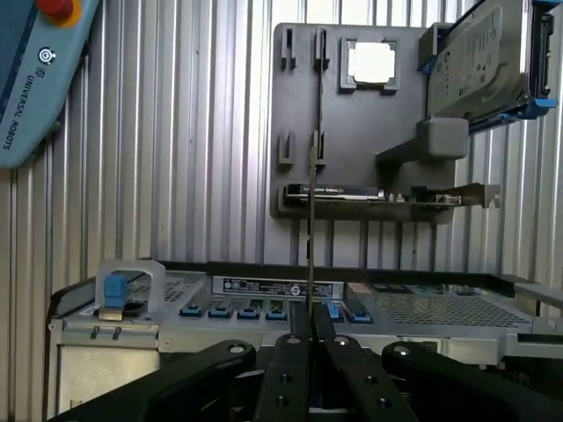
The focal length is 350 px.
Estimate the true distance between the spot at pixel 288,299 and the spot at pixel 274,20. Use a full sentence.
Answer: The segment joining the spot at pixel 288,299 and the spot at pixel 274,20 has a length of 31.0 centimetres.
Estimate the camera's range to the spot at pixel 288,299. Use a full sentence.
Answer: The spot at pixel 288,299 appears at a camera distance of 37.1 centimetres.
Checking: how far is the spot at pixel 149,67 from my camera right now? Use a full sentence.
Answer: From the viewpoint of this photo, the spot at pixel 149,67 is 38.6 centimetres away.
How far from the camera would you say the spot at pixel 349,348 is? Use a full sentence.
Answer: The spot at pixel 349,348 sits 10.3 centimetres from the camera.
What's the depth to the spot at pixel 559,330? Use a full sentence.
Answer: The estimated depth of the spot at pixel 559,330 from the camera is 24.5 centimetres.
